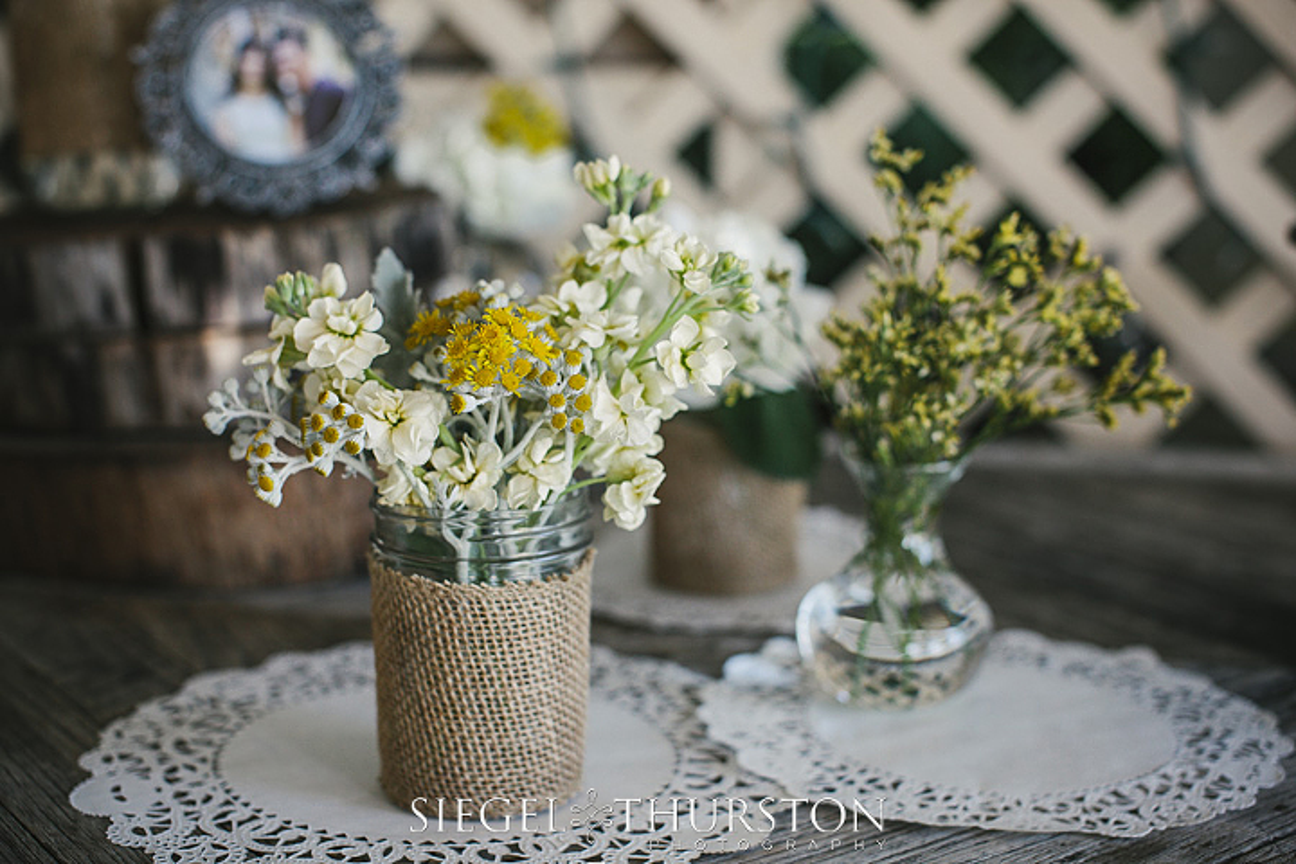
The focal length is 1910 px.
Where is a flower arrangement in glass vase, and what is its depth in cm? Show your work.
Pixel: (486, 472)
Edge pixels: (405, 801), (584, 164)
Size in the image = sqrt((584 - 405)**2 + (801 - 164)**2) = 662 px
Physical size ~ 26.1 cm
Distance = focal length * physical size / size in the image = 1910 * 26.1 / 662 = 75.3 cm
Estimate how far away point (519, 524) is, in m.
0.761
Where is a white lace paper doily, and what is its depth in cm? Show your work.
Pixel: (1012, 744)
Edge pixels: (710, 728), (1287, 749)
Size in the image = sqrt((1287 - 710)**2 + (749 - 728)**2) = 577 px
Physical size ~ 25.7 cm
Distance = focal length * physical size / size in the image = 1910 * 25.7 / 577 = 85.1 cm
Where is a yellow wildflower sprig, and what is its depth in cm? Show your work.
Pixel: (980, 330)
Edge pixels: (836, 315), (1188, 391)
Size in the image = sqrt((1188 - 836)**2 + (391 - 315)**2) = 360 px
Physical size ~ 15.6 cm
Distance = focal length * physical size / size in the image = 1910 * 15.6 / 360 = 82.8 cm
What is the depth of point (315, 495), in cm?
112.4
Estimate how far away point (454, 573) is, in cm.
76.0
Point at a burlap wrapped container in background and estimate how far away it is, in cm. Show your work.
Pixel: (720, 519)
Edge pixels: (665, 423), (765, 589)
Size in the image = sqrt((765 - 665)**2 + (589 - 423)**2) = 194 px
Physical size ~ 10.7 cm
Distance = focal length * physical size / size in the image = 1910 * 10.7 / 194 = 105.3 cm
